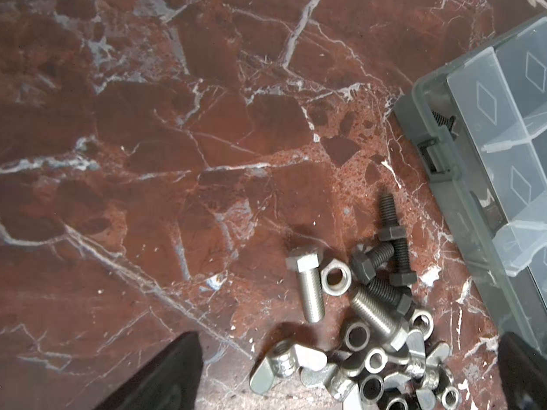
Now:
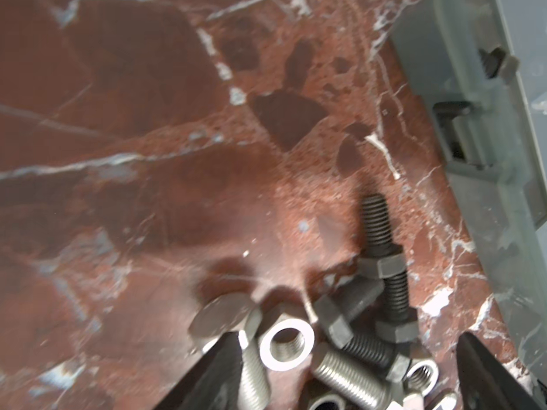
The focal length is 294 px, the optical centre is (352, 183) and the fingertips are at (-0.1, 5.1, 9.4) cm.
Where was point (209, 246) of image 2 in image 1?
[296, 216]
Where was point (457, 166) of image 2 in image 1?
[433, 177]
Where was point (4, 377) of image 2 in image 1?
[190, 277]
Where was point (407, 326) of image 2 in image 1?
[408, 274]
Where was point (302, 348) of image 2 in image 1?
[344, 283]
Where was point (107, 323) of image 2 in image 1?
[241, 254]
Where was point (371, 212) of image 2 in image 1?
[384, 202]
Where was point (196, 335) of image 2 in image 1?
[283, 269]
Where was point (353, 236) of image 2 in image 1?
[374, 221]
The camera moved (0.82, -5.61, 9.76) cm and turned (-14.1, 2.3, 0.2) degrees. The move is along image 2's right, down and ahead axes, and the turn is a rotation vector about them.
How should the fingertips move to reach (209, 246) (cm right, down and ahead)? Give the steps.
In image 1: (296, 216)
Lens distortion: small
With the camera's turn undone = (296, 216) rotated by (14.1, -2.3, -0.2) degrees = (283, 143)
Disparity in y = 143 − 246 = -103 px
Pixels from centre = 143 − 183 = -40 px
Depth = (focal length × move down − pixels from centre × move ahead) / disparity = (294 × (-5.61) − (-40) × 9.76) / (-103) = (-1649.34 − (-390.4)) / (-103) = -1258.94 / (-103) = 12.2 cm
Right of the camera ≈ -6.0 cm
Down from the camera ≈ 2.4 cm
Offset = (right, down, depth) − fingertips = (-6.0, 2.4, 12.2) − (-0.1, 5.1, 9.4) = (-5.9, -2.7, 2.8) cm
Between the fingers? no
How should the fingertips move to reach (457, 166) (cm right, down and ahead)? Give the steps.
In image 1: (433, 177)
Lens distortion: small
With the camera's turn undone = (433, 177) rotated by (14.1, -2.3, -0.2) degrees = (423, 103)
Disparity in y = 103 − 166 = -63 px
Pixels from centre = 103 − 183 = -80 px
Depth = (focal length × move down − pixels from centre × move ahead) / disparity = (294 × (-5.61) − (-80) × 9.76) / (-63) = (-1649.34 − (-780.8)) / (-63) = -868.54 / (-63) = 13.8 cm
Right of the camera = (x − centre x) × depth / focal length = (457 − 352) × 13.8 / 294 = 4.9 cm
Down from the camera = (y − centre y) × depth / focal length = (166 − 183) × 13.8 / 294 = -0.8 cm
Offset = (right, down, depth) − fingertips = (4.9, -0.8, 13.8) − (-0.1, 5.1, 9.4) = (5.0, -5.9, 4.4) cm
Between the fingers? no
